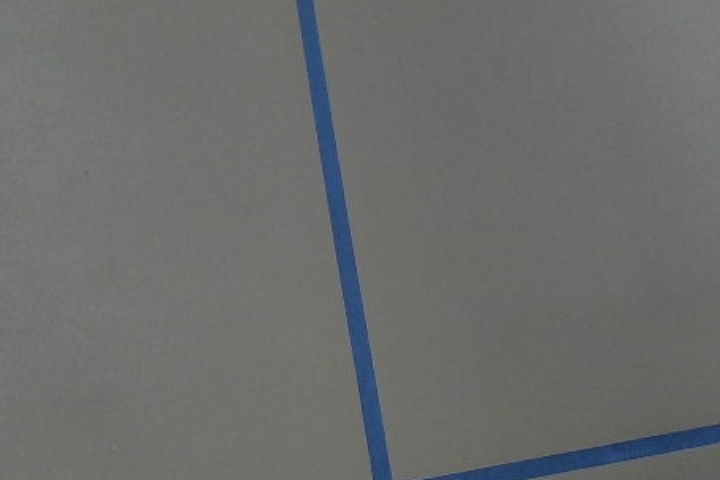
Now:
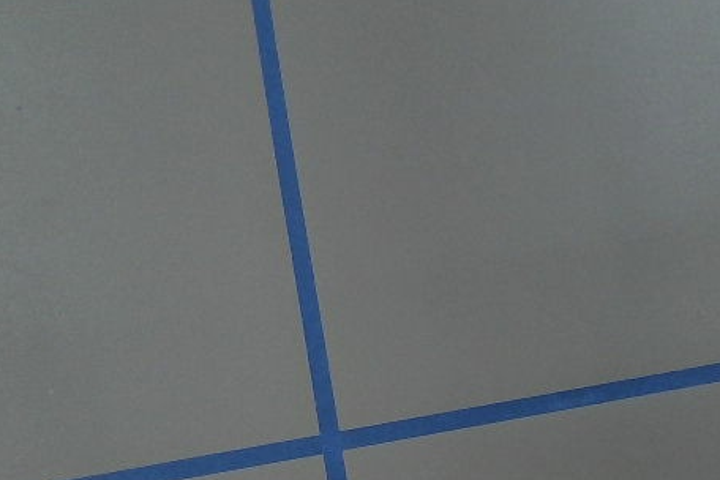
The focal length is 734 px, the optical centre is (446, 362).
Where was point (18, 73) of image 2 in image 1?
[84, 140]
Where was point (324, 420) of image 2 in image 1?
[378, 474]
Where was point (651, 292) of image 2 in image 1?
[702, 343]
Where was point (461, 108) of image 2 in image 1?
[509, 163]
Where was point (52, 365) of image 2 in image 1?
[117, 421]
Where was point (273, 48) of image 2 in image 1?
[326, 110]
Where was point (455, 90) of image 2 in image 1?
[503, 147]
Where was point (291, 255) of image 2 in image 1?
[345, 311]
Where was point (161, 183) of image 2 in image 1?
[220, 244]
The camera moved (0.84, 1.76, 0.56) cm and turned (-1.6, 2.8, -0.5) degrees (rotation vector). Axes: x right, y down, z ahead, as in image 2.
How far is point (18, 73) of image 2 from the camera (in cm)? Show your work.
Same point in image 1: (84, 140)
Lens distortion: small
With the camera's turn undone = (84, 140) rotated by (1.6, -2.8, 0.5) degrees = (37, 108)
Shift in y = 108 − 73 = 35 px
Pixels from centre = 108 − 362 = -254 px
Depth = (focal length × move down − pixels from centre × move ahead) ÷ shift = (734 × 1.76 − (-254) × 0.56) ÷ 35 = (1291.84 − (-142.24)) ÷ 35 = 1434.08 ÷ 35 = 41.0 cm
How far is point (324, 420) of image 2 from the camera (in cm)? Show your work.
Same point in image 1: (378, 474)
Lens distortion: small
With the camera's turn undone = (378, 474) rotated by (1.6, -2.8, 0.5) degrees = (341, 453)
Shift in y = 453 − 420 = 33 px
Pixels from centre = 453 − 362 = 91 px
Depth = (focal length × move down − pixels from centre × move ahead) ÷ shift = (734 × 1.76 − 91 × 0.56) ÷ 33 = (1291.84 − 50.96) ÷ 33 = 1240.88 ÷ 33 = 37.6 cm
